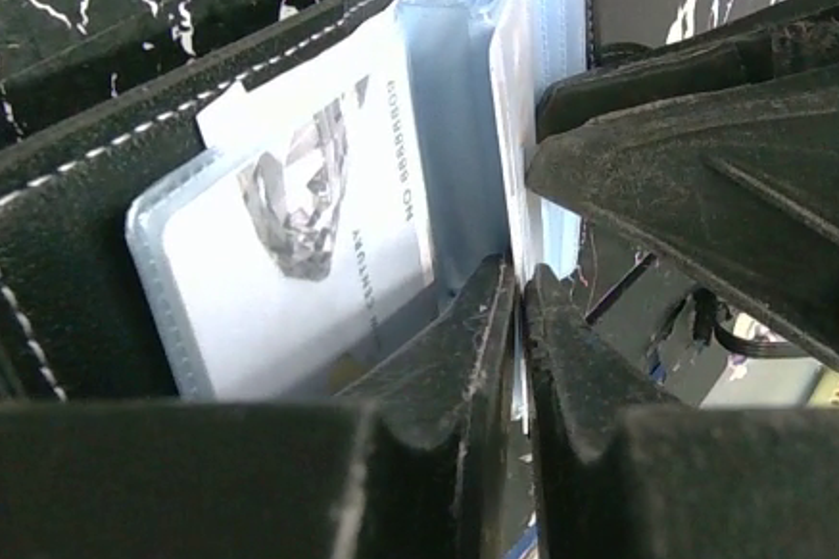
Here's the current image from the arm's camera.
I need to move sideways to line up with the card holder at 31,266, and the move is 0.051 metres left.
